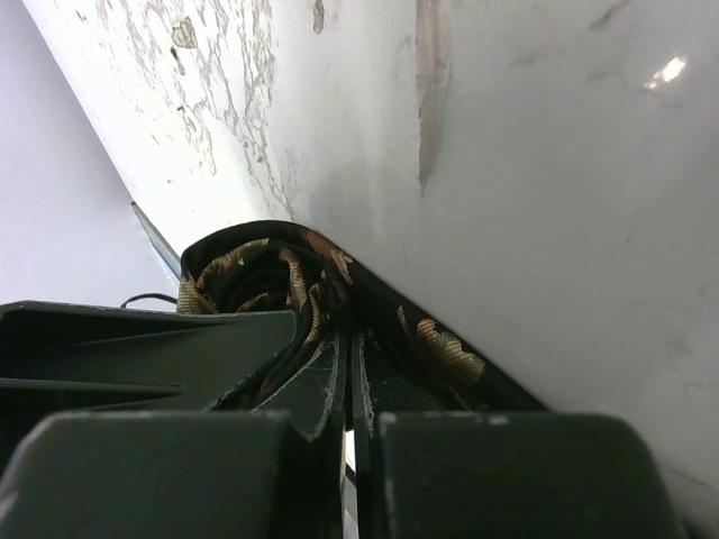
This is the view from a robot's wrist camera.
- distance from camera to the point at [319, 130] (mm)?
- 110 mm from the camera.
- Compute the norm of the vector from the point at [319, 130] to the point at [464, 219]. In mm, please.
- approx 47 mm
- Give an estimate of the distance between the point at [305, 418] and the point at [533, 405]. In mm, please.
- About 50 mm apart.
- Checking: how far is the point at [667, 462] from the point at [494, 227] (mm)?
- It's about 49 mm.
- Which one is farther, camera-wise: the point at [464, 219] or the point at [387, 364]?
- The point at [387, 364] is more distant.
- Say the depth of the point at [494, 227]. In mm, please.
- Somewhere near 78 mm.
